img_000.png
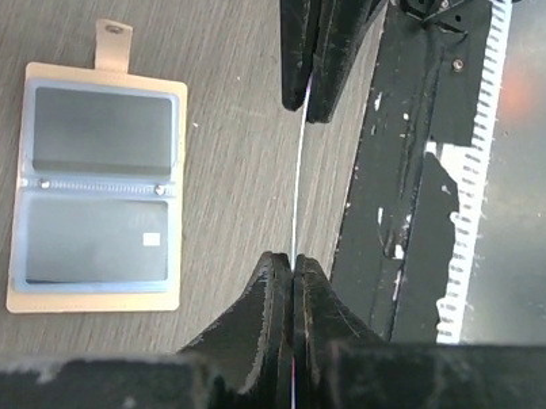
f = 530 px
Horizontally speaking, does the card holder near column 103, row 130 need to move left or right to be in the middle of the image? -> Right.
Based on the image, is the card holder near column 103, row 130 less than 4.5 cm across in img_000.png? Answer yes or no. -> No.
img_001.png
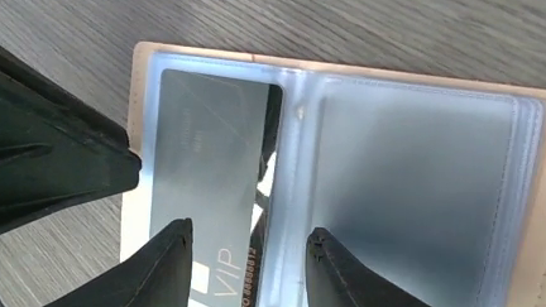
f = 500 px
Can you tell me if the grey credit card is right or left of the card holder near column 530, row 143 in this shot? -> Left.
